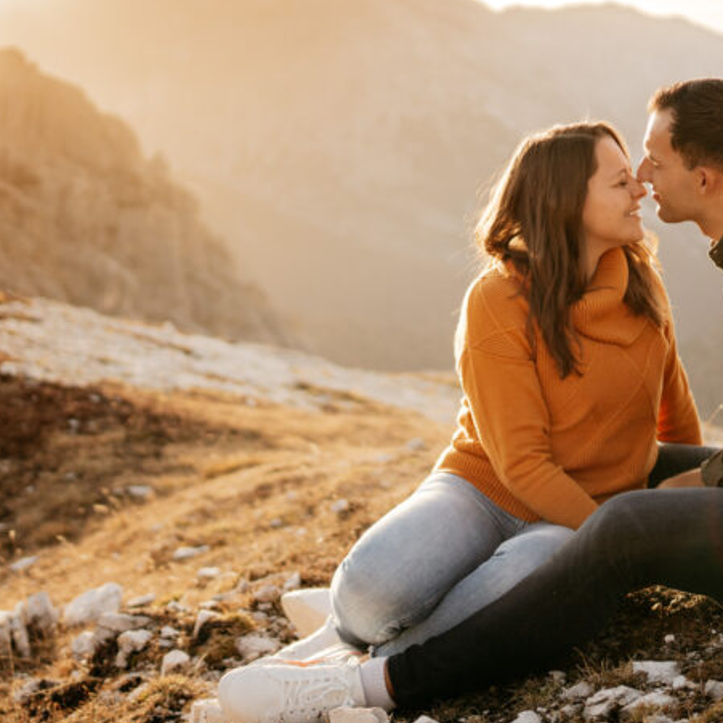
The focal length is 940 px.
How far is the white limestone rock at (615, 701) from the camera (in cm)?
489.1
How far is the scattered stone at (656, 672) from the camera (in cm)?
509.8
